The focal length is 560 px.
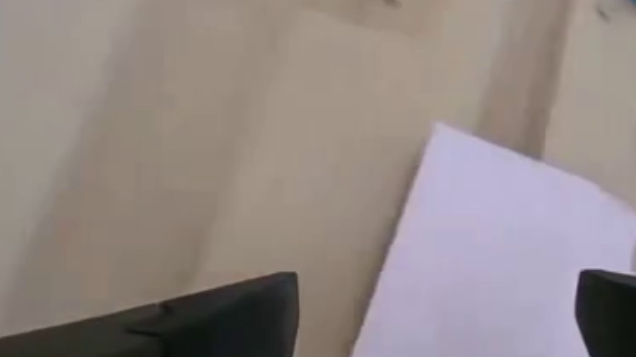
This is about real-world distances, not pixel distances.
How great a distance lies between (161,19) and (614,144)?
0.157 m

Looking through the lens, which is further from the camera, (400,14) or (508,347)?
(400,14)

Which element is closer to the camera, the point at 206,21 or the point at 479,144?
the point at 479,144

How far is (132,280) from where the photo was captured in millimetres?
167

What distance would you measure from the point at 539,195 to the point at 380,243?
0.051 m

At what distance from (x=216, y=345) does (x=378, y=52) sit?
134 millimetres

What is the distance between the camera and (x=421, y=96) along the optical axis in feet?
0.598

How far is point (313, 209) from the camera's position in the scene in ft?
0.567

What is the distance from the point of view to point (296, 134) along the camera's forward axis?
0.178 metres

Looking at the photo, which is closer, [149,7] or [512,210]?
[512,210]

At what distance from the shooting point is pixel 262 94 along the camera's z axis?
18.1 centimetres

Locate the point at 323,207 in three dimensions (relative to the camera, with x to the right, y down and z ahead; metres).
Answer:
(0.002, 0.009, 0.173)

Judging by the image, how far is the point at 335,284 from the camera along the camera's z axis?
0.168m

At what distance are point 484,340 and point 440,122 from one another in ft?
0.235

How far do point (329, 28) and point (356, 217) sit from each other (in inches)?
2.54

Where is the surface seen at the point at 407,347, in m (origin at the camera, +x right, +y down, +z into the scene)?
(0.025, 0.046, 0.147)

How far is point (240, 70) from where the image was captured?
18.3 centimetres

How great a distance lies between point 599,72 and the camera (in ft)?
0.611

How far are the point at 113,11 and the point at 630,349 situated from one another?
6.86 inches

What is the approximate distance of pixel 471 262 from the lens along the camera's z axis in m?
0.154

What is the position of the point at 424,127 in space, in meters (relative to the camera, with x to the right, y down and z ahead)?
(0.036, -0.017, 0.180)
